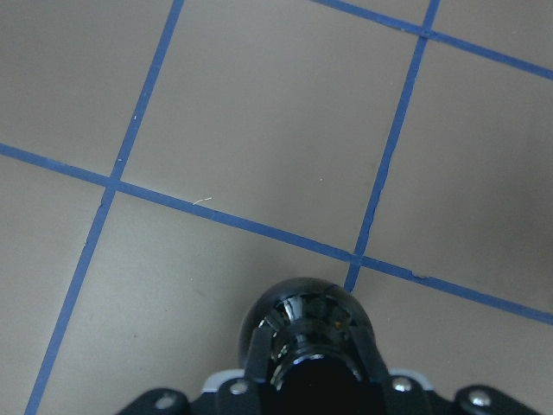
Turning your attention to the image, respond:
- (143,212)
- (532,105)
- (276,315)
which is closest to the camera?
(276,315)

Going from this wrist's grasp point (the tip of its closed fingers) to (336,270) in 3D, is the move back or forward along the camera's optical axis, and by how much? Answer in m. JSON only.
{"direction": "forward", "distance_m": 0.218}

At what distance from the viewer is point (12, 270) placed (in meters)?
0.365

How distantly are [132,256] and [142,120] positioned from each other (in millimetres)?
129

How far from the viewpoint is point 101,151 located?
0.378 m

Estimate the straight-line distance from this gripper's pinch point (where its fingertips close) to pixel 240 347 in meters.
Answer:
0.072

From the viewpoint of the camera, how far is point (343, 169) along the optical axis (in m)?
0.387

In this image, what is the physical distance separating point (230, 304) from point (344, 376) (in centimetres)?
25.3

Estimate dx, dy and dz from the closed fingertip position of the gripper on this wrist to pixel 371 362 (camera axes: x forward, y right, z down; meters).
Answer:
(-0.031, 0.018, -0.008)

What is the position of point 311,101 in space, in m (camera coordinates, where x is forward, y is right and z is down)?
(0.391, 0.030, -0.103)

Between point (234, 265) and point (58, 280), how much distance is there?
161mm

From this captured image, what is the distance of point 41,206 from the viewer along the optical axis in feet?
1.217

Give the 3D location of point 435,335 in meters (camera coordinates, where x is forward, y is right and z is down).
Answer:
(0.377, 0.147, 0.122)

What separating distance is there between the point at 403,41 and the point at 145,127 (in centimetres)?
26.9

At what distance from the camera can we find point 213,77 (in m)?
0.389

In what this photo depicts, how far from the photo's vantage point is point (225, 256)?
0.374 m

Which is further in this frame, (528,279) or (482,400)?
(528,279)

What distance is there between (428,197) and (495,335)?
0.146m

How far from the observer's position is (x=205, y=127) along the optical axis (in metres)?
0.384

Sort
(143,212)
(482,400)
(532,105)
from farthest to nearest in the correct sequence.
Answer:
(532,105) → (143,212) → (482,400)

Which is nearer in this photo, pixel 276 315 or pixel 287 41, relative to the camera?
pixel 276 315

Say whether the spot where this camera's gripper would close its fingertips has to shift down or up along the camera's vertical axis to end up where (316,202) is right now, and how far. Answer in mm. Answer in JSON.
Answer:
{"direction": "up", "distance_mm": 62}

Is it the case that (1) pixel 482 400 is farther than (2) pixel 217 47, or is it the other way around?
(2) pixel 217 47

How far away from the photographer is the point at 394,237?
383 millimetres

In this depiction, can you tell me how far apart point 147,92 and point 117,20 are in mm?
79

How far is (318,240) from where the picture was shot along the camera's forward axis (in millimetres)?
380

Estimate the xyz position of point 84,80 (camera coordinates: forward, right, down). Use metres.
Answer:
(0.383, -0.188, -0.121)
